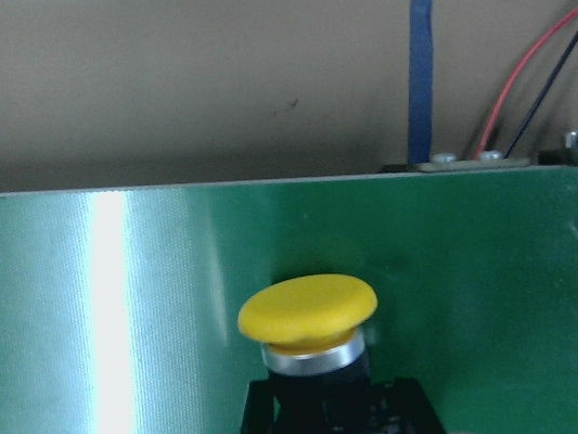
[request] Which one is less deep in the scene, the spot at pixel (157, 271) or the spot at pixel (548, 1)?
[reply] spot at pixel (157, 271)
[request] Which one is less deep in the scene, the spot at pixel (159, 247) or the spot at pixel (346, 158)?
[reply] spot at pixel (159, 247)
[request] Which one is less deep in the scene, the spot at pixel (102, 298) or the spot at pixel (489, 84)?
[reply] spot at pixel (102, 298)
[request] Is the spot at pixel (267, 382) less than 35 cm out from the lens? (yes/no)
[reply] yes
